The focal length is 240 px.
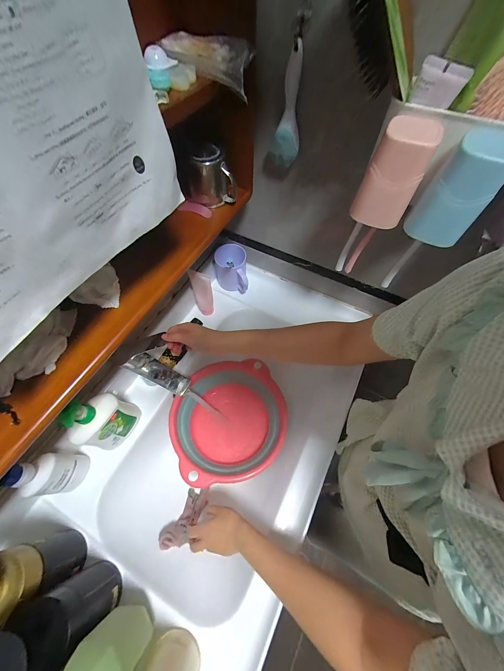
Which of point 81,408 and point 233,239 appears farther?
point 233,239

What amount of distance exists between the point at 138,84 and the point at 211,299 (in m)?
0.43

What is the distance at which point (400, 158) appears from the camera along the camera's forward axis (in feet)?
0.84

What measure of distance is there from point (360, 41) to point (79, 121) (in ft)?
0.91

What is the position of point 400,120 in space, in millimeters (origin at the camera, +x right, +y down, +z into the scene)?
(161, -233, 263)

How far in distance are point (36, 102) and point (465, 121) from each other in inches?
14.93

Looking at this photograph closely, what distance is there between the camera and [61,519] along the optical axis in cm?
45.0

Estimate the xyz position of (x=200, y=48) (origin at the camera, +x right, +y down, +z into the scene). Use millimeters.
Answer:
(-66, -371, 313)

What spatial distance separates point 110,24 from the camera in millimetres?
168

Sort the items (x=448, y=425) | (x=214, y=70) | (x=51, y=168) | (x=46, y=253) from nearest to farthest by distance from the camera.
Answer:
(x=51, y=168) < (x=46, y=253) < (x=448, y=425) < (x=214, y=70)

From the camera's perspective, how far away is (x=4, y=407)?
0.28m

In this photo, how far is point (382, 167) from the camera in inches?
10.49

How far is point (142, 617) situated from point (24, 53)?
0.63 meters

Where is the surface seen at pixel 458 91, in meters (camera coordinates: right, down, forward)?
(0.206, -0.243, 0.242)

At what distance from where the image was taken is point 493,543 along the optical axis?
179mm

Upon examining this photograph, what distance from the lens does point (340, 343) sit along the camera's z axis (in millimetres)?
385

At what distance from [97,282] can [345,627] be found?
0.51 meters

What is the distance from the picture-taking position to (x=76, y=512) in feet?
1.53

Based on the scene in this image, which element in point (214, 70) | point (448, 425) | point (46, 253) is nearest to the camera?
point (46, 253)

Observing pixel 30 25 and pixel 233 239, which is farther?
pixel 233 239

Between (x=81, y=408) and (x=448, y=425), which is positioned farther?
(x=81, y=408)

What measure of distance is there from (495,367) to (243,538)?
410 millimetres

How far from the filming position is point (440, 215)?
28.1cm
